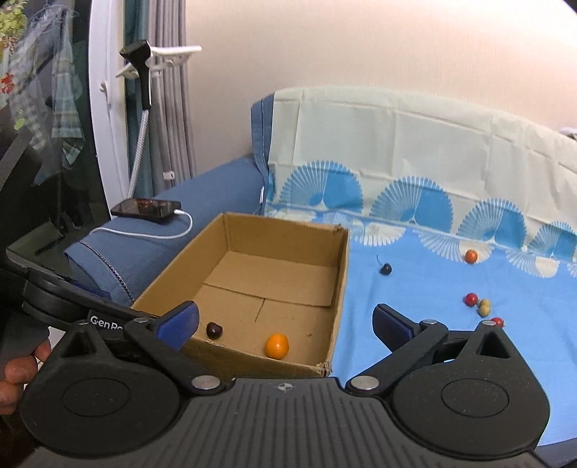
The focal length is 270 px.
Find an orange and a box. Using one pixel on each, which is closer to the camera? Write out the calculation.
Orange: at (277, 343), depth ~ 38.7 cm
Box: at (259, 277), depth ~ 57.3 cm
Comparison: 38.7 < 57.3
Answer: orange
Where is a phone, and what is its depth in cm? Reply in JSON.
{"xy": [143, 208], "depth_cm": 52.7}
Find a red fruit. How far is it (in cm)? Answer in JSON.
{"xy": [471, 298], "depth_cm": 49.8}
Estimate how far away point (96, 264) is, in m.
0.38
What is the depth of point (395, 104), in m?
0.70
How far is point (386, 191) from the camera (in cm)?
78.5
